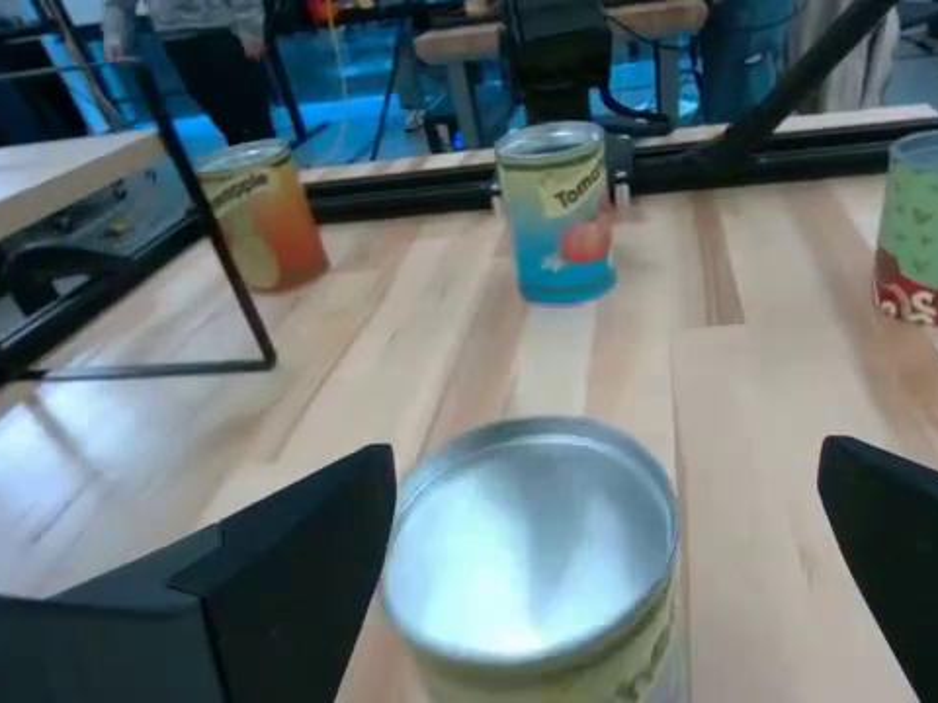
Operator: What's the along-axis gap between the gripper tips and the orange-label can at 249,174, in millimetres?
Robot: around 360 millimetres
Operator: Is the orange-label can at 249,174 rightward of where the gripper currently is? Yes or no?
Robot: no
